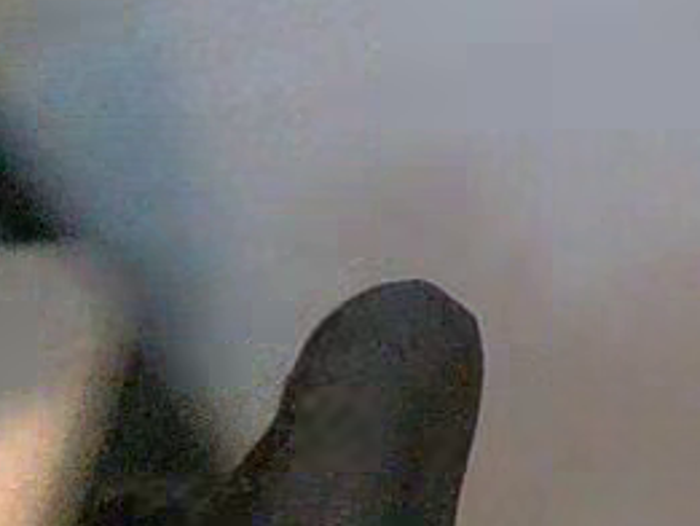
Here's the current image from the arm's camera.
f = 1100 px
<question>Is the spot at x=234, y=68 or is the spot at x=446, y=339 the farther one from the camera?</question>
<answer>the spot at x=234, y=68</answer>
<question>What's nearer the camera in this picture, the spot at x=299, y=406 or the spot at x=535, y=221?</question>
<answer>the spot at x=299, y=406</answer>
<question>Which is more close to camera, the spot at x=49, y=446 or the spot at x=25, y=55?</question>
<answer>the spot at x=49, y=446</answer>
